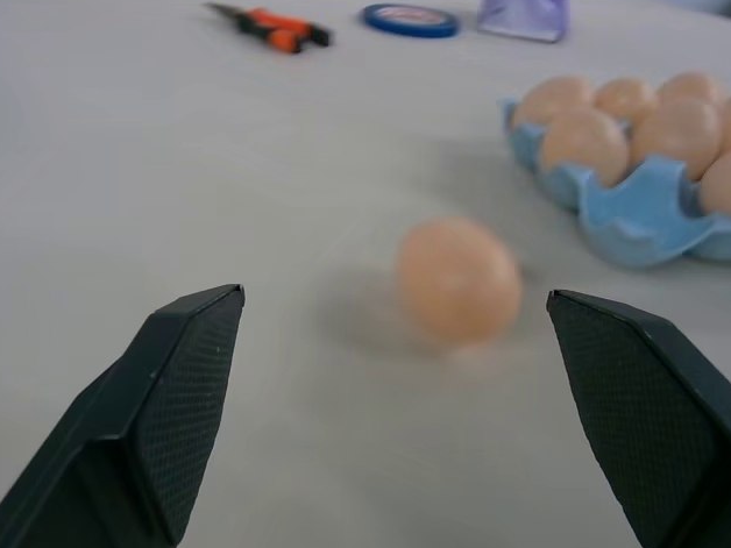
what is distance of the spot at (577, 151) to the camera Approx. 20.9 centimeters.
Kindly provide the distance between the spot at (577, 151) and the spot at (417, 20). Approx. 36.0 centimeters.
Does the spot at (595, 420) fall at a range of less than 12 centimeters from the camera? True or false? True.
The spot at (383, 358) vs the spot at (647, 331): is the first one nearer the camera? True or false? False.
Tell me which of the spot at (647, 406) and the spot at (417, 20) is more distant from the lens. The spot at (417, 20).
From the camera, how far is the spot at (561, 42)? Approx. 51.9 centimeters.
